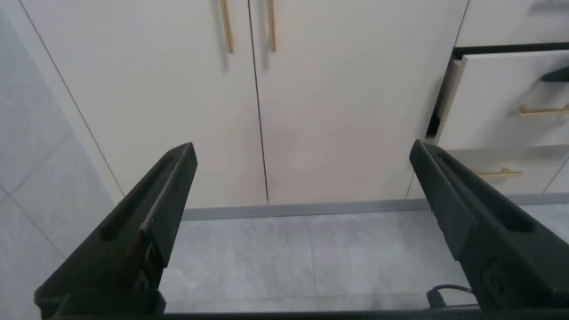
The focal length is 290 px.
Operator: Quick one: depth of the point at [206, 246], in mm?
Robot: 903 mm
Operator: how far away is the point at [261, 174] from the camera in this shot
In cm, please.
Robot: 80.1 cm
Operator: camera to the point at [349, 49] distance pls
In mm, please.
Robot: 588 mm
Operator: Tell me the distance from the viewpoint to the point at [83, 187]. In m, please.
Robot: 0.693 m
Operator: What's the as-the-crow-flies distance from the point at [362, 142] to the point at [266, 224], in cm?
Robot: 41.8 cm
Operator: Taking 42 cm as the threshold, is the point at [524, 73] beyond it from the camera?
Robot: yep
